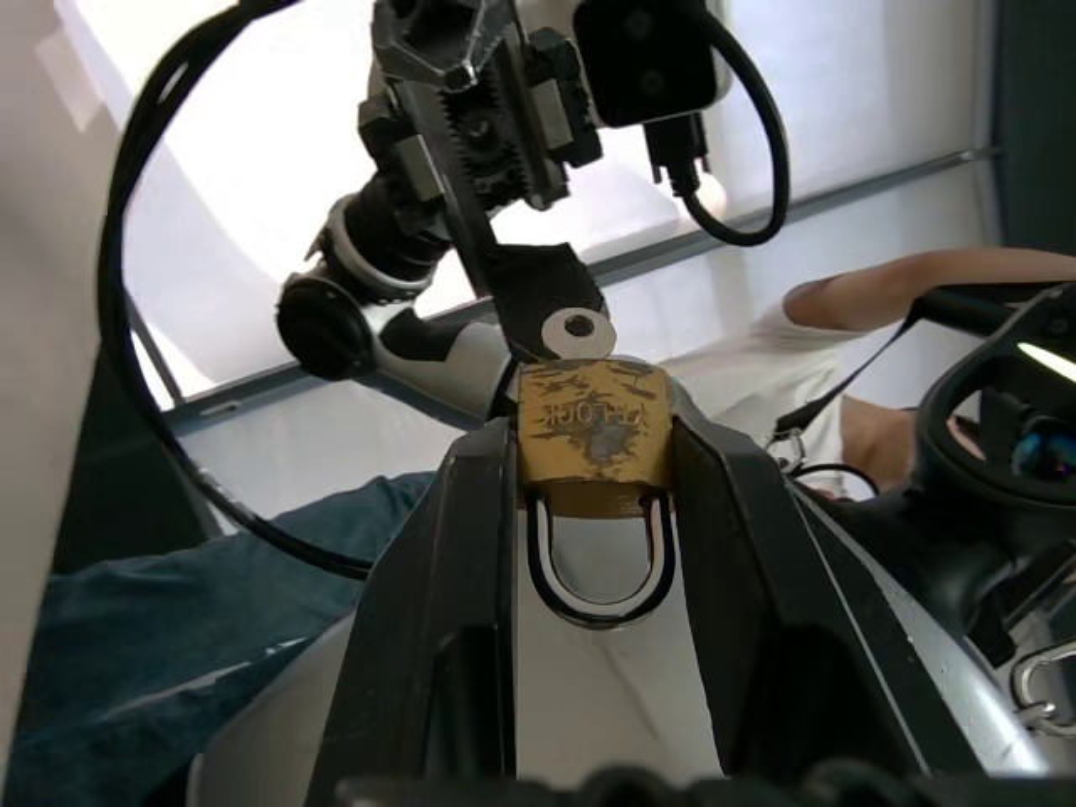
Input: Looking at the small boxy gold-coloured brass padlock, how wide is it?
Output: 2.2 cm
